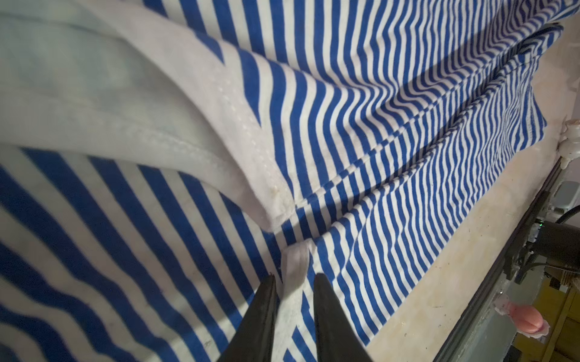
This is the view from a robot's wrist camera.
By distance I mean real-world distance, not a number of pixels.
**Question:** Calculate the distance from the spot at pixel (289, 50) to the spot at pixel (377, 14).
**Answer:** Around 2.2 inches.

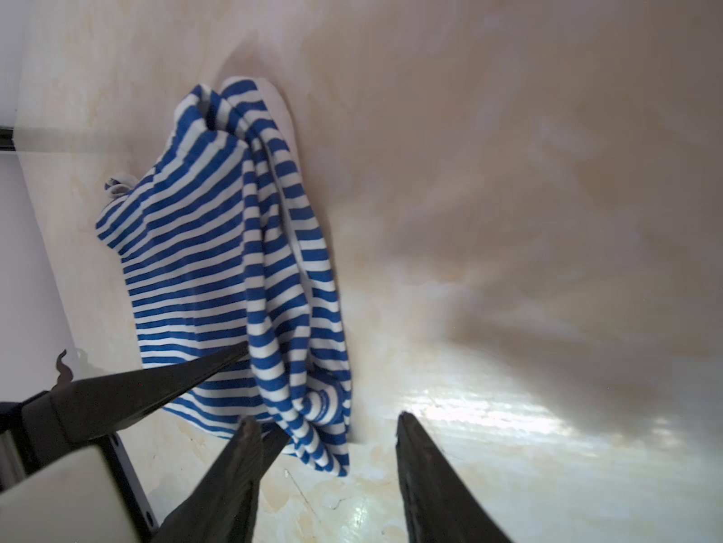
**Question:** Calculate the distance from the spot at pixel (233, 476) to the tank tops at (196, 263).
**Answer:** Around 5.7 inches.

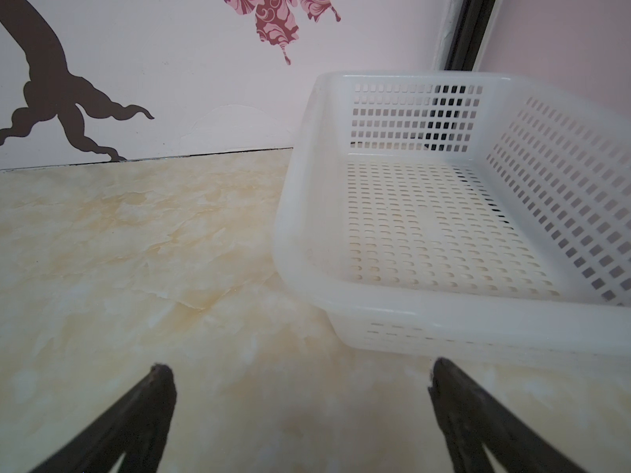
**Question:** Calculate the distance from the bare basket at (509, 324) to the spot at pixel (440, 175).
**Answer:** Around 11.8 inches.

